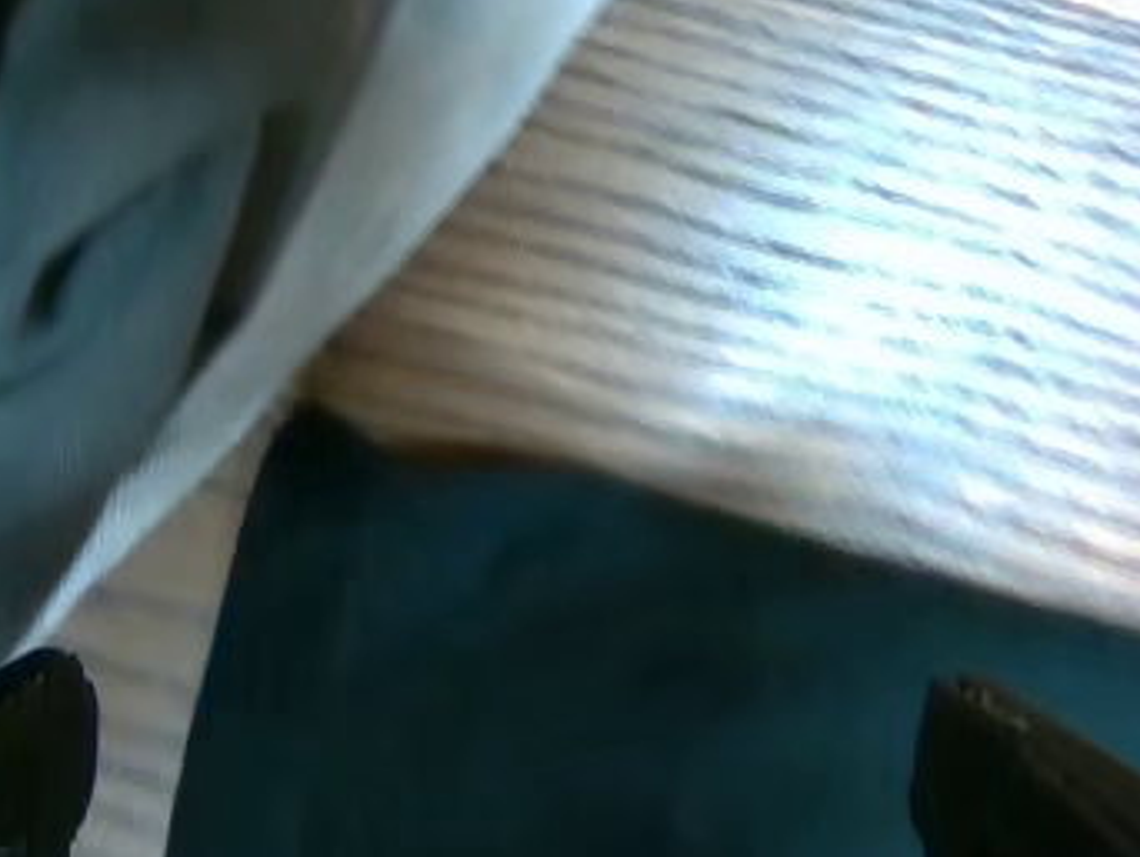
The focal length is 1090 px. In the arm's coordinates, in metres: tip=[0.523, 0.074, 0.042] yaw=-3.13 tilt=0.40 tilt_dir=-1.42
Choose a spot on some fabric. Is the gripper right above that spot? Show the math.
Fabric: pixel (561, 698)
Going straight down, the gripper lands at: (524, 565)
Gap right in the image ≈ 0.005 m
Gap up in the image ≈ -0.018 m
Image right, in the arm's axes = (cos(yaw), sin(yaw)) = (cos(-3.13), sin(-3.13)) = (-1.000, -0.012)
Image up, in the arm's axes = (-sin(yaw), cos(yaw)) = (0.012, -1.000)
Move = gap right × image right + gap up × image up = 0.005 × (-1.000, -0.012) + (-0.018) × (0.012, -1.000) = (-0.005, 0.018) m
Target = tip + move = (0.523, 0.074) + (-0.005, 0.018) = (0.518, 0.092) m
Distance to move = √((-0.005)² + 0.018²) = 0.019 m
Lined up (within 0.02 m)? 0.019 < 0.02, so yes
